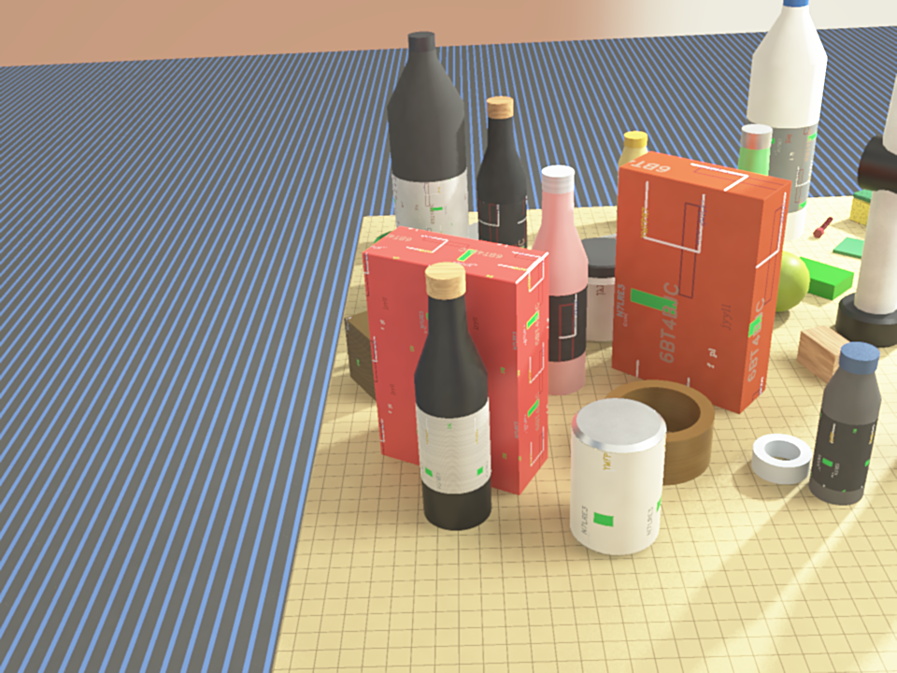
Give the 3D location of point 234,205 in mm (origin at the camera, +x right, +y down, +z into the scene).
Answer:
(-764, -470, 3622)

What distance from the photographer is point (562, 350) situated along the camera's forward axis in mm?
1012

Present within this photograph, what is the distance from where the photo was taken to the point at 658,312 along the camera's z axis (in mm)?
1008

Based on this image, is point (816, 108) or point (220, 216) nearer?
point (816, 108)

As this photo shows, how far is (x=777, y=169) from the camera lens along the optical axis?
1288 mm

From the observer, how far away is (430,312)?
78.4 cm

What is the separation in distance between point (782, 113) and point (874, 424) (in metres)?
0.55

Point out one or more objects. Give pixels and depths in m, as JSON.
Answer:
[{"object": "block", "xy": [819, 350], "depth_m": 1.033}, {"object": "can", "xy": [616, 476], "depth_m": 0.781}]

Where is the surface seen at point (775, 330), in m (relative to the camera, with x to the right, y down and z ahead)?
(0.367, -0.007, 1.134)

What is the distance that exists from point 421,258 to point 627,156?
1.955 feet

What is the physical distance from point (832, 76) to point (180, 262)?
124.79 inches

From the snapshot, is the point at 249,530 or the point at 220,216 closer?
the point at 249,530

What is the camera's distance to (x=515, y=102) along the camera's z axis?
4561 mm

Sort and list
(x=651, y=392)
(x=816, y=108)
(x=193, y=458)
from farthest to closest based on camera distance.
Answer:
1. (x=193, y=458)
2. (x=816, y=108)
3. (x=651, y=392)

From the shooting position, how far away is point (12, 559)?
2.01 metres

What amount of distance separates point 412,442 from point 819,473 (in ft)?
1.17

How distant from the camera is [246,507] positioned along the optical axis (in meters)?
2.12

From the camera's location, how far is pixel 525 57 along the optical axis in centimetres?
524.8
